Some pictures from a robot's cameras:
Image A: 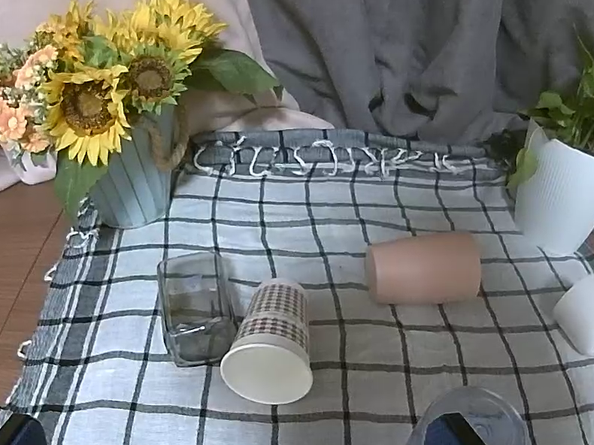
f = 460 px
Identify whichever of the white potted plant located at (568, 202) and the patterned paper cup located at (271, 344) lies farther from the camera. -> The white potted plant.
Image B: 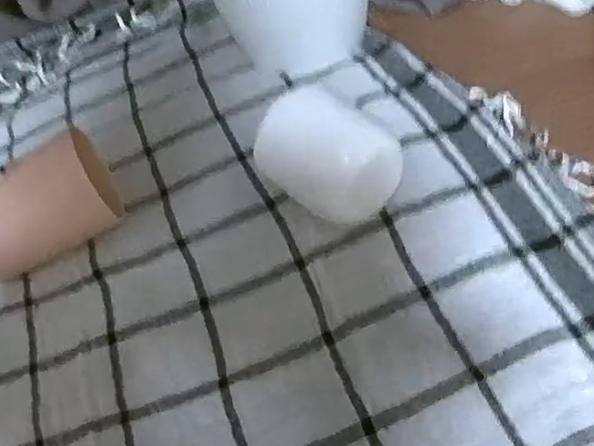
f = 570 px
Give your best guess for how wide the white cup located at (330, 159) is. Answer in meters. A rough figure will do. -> 0.09 meters.
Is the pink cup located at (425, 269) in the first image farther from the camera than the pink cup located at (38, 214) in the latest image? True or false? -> True.
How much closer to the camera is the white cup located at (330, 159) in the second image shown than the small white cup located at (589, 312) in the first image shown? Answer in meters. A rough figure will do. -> 0.07 meters.
